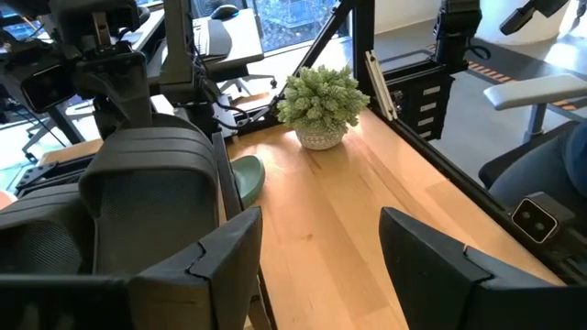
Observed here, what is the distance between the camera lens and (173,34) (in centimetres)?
52.7

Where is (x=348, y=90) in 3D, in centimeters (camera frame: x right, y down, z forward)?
(8.6, -13.0, 49.4)

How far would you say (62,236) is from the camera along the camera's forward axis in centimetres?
22.8

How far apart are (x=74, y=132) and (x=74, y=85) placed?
77.49 inches

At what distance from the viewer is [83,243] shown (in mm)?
224

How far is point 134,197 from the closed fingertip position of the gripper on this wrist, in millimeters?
169

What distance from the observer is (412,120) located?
746 millimetres

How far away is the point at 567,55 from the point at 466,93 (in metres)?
1.031

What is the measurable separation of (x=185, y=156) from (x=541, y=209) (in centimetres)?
38.1

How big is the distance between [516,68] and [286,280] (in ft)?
9.079

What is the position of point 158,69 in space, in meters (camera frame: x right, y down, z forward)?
(-0.381, -0.273, 0.814)

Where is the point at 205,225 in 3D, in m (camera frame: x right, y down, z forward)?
(-0.067, 0.042, 0.221)

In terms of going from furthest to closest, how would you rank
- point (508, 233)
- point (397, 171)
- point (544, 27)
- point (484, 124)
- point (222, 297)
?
point (544, 27)
point (484, 124)
point (397, 171)
point (508, 233)
point (222, 297)

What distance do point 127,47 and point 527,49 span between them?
10.767 ft

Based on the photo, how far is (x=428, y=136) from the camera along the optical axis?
791 mm

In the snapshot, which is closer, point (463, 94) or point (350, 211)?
point (350, 211)

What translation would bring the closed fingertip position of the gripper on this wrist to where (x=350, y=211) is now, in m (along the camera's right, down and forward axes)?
(0.071, 0.045, 0.334)

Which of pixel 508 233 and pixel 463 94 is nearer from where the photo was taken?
pixel 508 233

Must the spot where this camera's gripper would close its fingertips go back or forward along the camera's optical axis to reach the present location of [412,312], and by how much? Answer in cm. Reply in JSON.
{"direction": "back", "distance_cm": 2.7}

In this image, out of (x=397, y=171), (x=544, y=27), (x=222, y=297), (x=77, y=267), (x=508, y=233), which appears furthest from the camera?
(x=544, y=27)

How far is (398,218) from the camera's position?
0.302 ft

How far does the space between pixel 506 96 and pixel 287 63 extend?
7.928 ft

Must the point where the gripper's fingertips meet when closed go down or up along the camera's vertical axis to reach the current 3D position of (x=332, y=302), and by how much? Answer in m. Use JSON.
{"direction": "down", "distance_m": 0.137}

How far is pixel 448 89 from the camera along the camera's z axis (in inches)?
28.34

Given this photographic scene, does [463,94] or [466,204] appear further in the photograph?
[463,94]

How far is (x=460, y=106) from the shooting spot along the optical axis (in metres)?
2.024

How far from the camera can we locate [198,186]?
22.1cm
